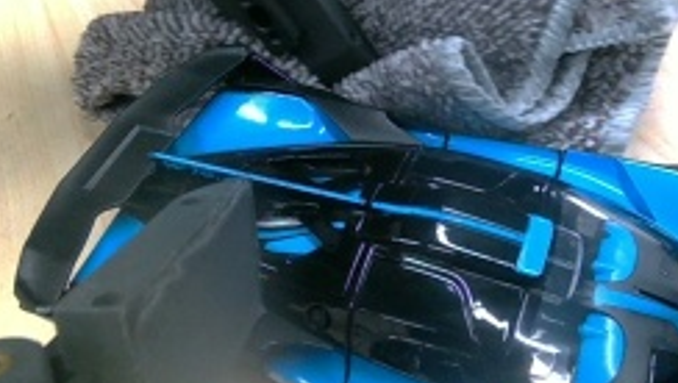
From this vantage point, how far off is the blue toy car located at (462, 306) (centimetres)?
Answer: 9.3 cm
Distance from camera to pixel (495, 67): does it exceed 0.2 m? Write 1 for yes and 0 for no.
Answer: 0
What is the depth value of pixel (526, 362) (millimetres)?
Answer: 89 mm
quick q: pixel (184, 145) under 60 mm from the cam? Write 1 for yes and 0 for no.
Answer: 0
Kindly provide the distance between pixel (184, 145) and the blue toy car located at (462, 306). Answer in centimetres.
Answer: 6.8 cm
